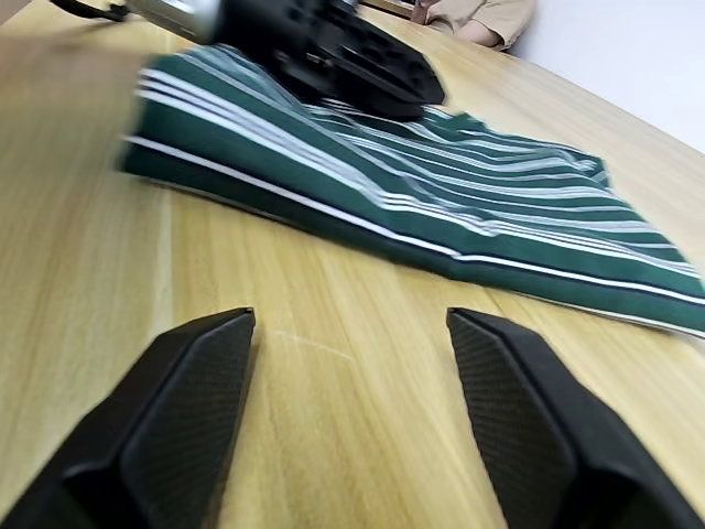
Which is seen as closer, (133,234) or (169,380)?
(169,380)

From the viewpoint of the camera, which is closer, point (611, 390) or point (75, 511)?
point (75, 511)

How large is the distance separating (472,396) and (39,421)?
0.106 m

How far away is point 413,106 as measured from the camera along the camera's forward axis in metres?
0.216

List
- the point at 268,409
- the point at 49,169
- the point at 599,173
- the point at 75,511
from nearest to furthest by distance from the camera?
the point at 75,511 < the point at 268,409 < the point at 49,169 < the point at 599,173

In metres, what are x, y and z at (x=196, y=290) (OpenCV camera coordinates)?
(-0.053, 0.002, 0.113)

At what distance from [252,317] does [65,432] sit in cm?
4.9

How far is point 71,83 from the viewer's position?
186 millimetres

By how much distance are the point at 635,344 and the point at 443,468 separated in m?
0.121

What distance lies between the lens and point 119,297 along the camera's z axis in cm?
10.4

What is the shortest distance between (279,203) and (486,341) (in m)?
0.100

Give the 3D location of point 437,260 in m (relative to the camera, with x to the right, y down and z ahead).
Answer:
(0.037, -0.011, 0.148)

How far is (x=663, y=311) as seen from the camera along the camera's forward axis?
0.157 meters

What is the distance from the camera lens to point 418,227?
0.486 feet

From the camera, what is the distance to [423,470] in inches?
3.58

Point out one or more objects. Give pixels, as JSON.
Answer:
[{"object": "shirt", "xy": [462, 209]}]

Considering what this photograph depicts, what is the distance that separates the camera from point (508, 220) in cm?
17.1

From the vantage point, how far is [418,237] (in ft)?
0.485
